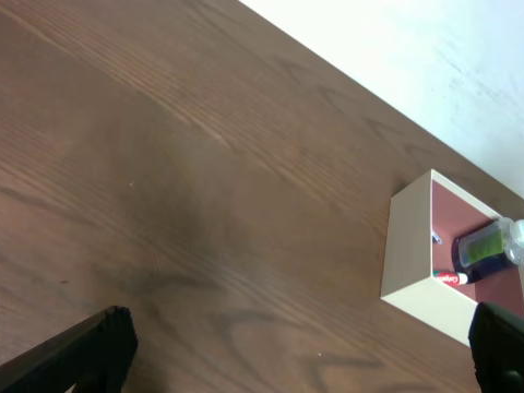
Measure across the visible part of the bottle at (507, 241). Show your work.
Real span ~ 7.0 cm
Endpoints: (497, 220), (518, 264)
Span in the image = sqrt((518 - 497)**2 + (264 - 220)**2) = 49 px
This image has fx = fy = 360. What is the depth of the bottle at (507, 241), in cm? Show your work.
Depth = focal length * real span / span in the image = 360 * 7.0 / 49 = 51.4 cm
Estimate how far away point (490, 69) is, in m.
0.651
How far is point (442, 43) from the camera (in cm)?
63.8
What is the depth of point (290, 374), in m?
0.368
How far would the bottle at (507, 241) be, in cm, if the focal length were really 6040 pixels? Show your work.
Depth = focal length * real span / span in the image = 6040 * 7.0 / 49 = 862.9 cm
